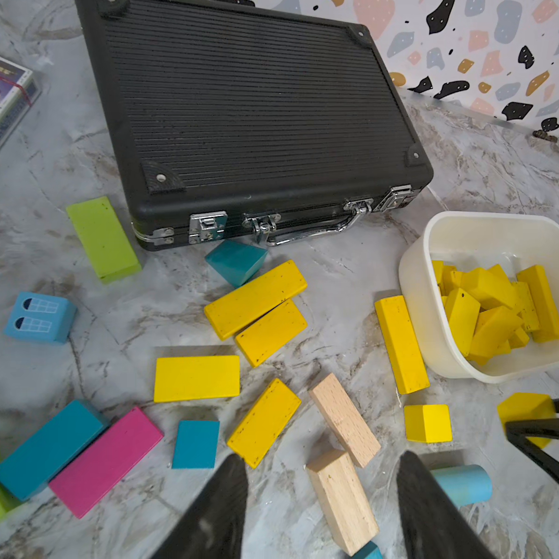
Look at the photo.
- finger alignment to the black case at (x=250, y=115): 6.4 centimetres left, then 9.2 centimetres up
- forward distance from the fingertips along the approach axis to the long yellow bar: 19.6 centimetres
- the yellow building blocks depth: 32.0 centimetres
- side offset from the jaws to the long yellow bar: 7.9 centimetres right
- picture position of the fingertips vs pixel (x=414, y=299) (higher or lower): lower
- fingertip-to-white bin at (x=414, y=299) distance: 24.2 centimetres
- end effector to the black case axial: 24.5 centimetres
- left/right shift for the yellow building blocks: 17.8 centimetres right
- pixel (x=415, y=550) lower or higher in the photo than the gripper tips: lower
